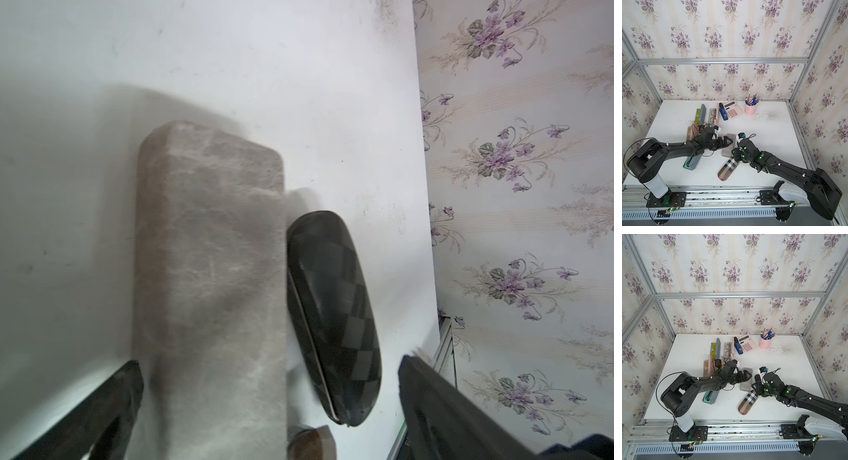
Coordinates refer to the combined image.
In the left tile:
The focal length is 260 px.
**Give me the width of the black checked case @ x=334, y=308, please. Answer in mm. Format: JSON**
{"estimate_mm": 58}

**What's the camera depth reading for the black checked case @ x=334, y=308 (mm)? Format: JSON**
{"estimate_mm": 170}

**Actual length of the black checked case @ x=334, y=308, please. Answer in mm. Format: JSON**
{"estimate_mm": 152}

